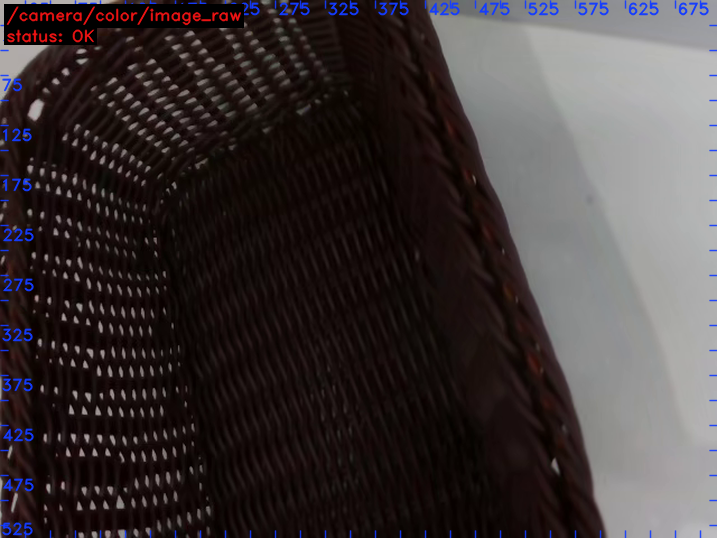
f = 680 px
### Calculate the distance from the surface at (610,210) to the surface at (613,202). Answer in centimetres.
0.4 centimetres

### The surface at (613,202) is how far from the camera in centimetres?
32.0 centimetres

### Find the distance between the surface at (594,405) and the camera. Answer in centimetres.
30.3 centimetres

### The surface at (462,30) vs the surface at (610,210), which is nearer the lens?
The surface at (610,210)

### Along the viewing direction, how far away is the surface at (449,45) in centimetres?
38.0 centimetres

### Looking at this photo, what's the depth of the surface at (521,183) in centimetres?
34.1 centimetres

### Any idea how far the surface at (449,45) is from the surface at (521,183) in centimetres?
9.6 centimetres

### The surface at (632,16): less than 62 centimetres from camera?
Yes

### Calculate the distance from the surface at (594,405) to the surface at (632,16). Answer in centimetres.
18.6 centimetres

